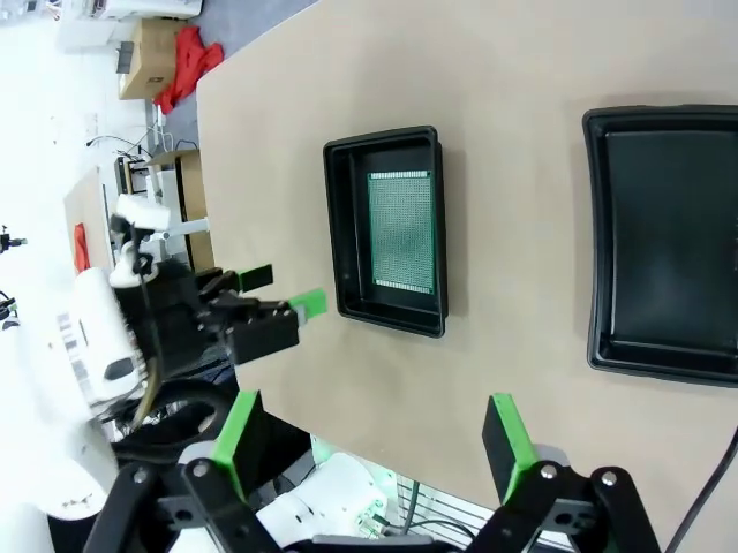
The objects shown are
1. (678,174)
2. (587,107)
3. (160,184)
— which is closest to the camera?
(678,174)

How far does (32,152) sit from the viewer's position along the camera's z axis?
81.48 inches

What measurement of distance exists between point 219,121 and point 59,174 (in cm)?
263.7

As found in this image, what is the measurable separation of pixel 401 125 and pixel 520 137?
0.403 ft

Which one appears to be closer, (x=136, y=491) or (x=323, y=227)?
(x=136, y=491)

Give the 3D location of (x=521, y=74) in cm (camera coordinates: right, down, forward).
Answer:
(12.5, -17.4, 28.9)

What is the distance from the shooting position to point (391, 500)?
28.42 inches

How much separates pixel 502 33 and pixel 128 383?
1.296 ft

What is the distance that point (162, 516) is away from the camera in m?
0.086

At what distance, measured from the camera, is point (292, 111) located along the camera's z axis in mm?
475

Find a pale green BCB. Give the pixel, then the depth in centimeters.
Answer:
(403,230), 40.7 centimeters

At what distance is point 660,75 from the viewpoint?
0.707 feet

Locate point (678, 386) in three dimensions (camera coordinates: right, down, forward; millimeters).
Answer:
(249, 80, 257)

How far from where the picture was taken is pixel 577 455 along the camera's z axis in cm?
33.0

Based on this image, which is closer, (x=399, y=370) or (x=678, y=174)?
(x=678, y=174)

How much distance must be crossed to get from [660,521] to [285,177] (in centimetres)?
58.2

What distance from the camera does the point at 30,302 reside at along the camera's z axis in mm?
2171

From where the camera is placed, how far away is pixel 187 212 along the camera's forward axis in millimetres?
1735
